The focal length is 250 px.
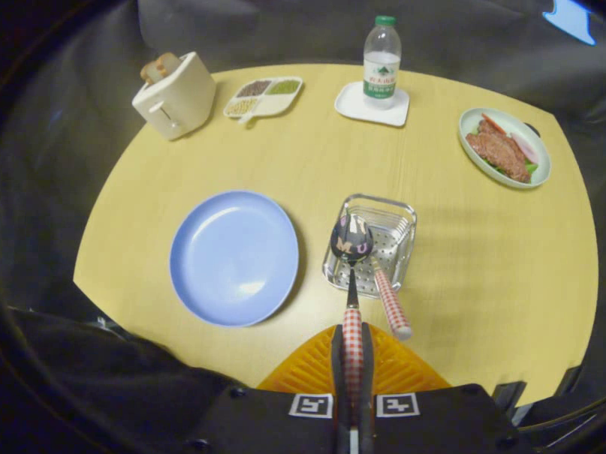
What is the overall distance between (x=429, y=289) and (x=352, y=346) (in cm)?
21.5

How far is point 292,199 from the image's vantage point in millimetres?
370

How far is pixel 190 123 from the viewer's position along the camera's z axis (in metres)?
0.46

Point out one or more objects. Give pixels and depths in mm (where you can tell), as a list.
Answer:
- wire cutlery holder (372, 244)
- blue plate (235, 256): 347 mm
- fork (390, 298)

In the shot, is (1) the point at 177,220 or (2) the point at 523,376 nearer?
(2) the point at 523,376

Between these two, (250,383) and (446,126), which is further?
(446,126)

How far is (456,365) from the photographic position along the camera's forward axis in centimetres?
22.6

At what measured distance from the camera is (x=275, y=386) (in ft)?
0.26

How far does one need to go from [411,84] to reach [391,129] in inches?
8.01

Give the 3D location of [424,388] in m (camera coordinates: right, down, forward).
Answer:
(0.042, 0.071, 0.065)

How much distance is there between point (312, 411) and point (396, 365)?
0.05 metres

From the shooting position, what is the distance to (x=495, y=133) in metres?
0.31

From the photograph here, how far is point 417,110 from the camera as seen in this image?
15.77 inches

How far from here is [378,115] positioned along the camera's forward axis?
1.324ft

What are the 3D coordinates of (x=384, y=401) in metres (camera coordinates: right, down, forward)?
(0.022, 0.066, 0.057)

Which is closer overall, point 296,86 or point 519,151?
point 519,151

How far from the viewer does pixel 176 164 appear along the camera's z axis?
1.516 ft

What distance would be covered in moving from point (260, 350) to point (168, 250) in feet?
0.79
